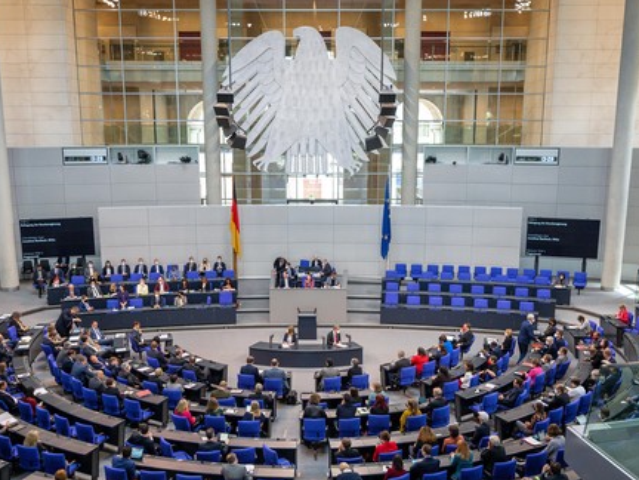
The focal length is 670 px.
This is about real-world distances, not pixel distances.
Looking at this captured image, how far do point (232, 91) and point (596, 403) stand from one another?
1121cm

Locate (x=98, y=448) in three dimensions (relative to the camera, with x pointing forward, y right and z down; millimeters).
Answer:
(10208, -3428, 3232)

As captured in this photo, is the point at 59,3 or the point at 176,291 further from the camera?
the point at 59,3

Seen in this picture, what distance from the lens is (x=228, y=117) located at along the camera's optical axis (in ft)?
49.8

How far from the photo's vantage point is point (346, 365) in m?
15.3

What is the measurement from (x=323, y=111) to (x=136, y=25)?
10680 millimetres

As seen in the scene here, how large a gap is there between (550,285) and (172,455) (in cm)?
1275

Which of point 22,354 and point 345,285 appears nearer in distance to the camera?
point 22,354

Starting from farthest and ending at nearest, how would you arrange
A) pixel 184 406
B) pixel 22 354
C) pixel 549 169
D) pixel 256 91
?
pixel 549 169 > pixel 256 91 > pixel 22 354 > pixel 184 406

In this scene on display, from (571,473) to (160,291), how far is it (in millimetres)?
12343

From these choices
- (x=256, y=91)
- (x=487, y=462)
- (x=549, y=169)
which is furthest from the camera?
(x=549, y=169)

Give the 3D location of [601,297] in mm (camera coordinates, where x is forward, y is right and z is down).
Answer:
(20496, 8702, 1784)

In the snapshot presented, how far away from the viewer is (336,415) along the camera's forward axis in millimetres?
11463

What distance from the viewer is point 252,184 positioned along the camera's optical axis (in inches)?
953

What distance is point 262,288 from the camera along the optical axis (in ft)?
67.4

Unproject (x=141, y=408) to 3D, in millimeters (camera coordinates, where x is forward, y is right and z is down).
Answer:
(11736, -3168, 2997)

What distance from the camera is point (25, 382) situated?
1231 centimetres

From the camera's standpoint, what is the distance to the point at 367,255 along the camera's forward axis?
21.6m

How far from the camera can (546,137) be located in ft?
76.8

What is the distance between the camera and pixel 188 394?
42.2ft

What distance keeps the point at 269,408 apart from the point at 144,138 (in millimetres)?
14734

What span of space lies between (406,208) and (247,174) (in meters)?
6.05
